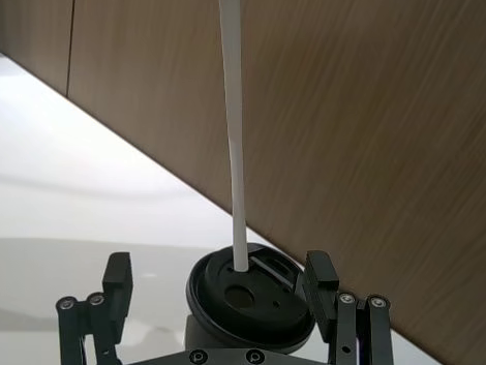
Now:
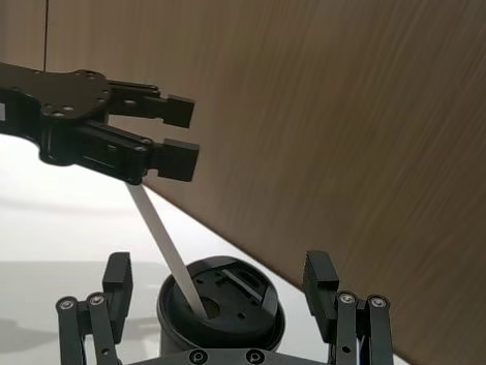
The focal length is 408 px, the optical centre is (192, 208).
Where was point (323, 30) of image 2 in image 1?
[364, 12]
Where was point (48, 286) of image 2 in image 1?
[74, 268]
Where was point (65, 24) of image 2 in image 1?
[93, 4]
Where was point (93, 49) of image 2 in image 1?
[121, 30]
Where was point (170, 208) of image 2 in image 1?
[193, 193]
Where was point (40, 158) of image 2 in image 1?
moved
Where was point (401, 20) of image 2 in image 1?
[451, 0]
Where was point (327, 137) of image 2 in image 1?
[363, 124]
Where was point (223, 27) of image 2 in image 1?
[258, 8]
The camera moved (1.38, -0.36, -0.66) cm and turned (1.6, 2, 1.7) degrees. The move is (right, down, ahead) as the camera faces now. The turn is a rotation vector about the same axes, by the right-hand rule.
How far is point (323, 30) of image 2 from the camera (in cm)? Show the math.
In image 1: (364, 12)
Lens distortion: small
Without the rotation = (364, 12) rotated by (-1.6, -2, -1.7) degrees = (340, 24)
Disparity in x = 340 − 323 = 17 px
Pixels from centre = 340 − 192 = 148 px
Depth = (focal length × move right − pixels from centre × move ahead) / disparity = (408 × 1.38 − 148 × (-0.66)) / 17 = (563.04 − (-97.68)) / 17 = 660.72 / 17 = 38.9 cm
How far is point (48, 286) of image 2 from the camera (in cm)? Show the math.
In image 1: (74, 268)
Lens distortion: small
Without the rotation = (74, 268) rotated by (-1.6, -2, -1.7) degrees = (60, 284)
Disparity in x = 60 − 48 = 12 px
Pixels from centre = 60 − 192 = -132 px
Depth = (focal length × move right − pixels from centre × move ahead) / disparity = (408 × 1.38 − (-132) × (-0.66)) / 12 = (563.04 − 87.12) / 12 = 475.92 / 12 = 39.7 cm
